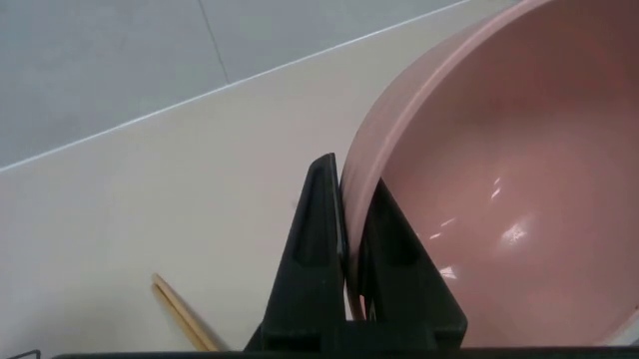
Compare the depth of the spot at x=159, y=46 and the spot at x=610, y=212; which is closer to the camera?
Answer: spot at x=610, y=212
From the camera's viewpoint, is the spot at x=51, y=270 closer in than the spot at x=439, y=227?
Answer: no
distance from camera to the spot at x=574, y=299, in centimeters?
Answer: 15
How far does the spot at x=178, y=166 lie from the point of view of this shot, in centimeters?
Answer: 41
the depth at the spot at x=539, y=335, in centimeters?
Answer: 15
